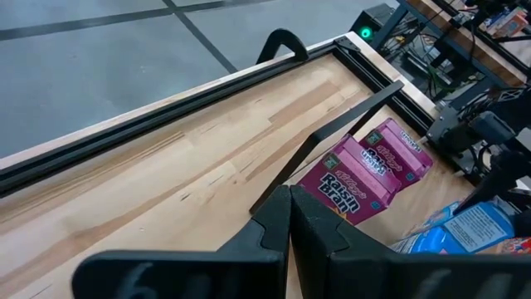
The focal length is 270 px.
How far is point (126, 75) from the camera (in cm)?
154.6
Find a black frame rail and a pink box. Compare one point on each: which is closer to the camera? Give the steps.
Black frame rail: at (41, 166), depth ≈ 30.2 cm
Pink box: at (353, 183), depth ≈ 25.9 cm
Comparison: 25.9 < 30.2
Closer: pink box
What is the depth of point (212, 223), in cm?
35.1
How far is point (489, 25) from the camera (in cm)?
140.7
